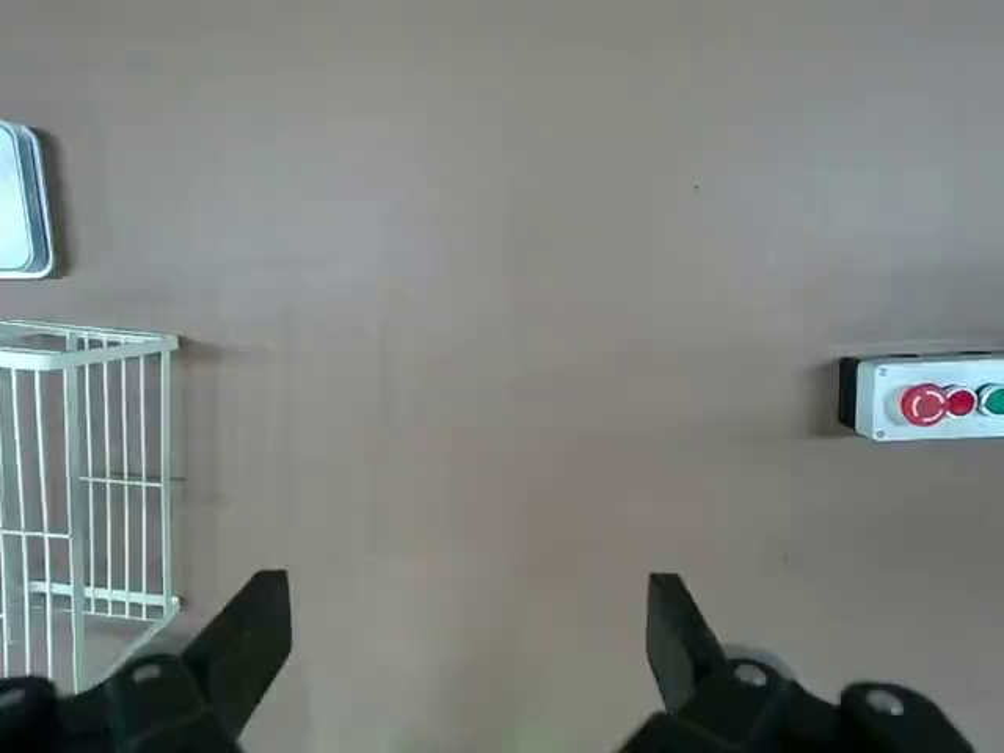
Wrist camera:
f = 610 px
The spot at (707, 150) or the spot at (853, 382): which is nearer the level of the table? Of the spot at (707, 150) and the spot at (853, 382), the spot at (707, 150) is lower.
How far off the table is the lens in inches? The camera is 24.4 inches above the table.
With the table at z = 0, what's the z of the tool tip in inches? The fingertips are 18.7 inches off the table.
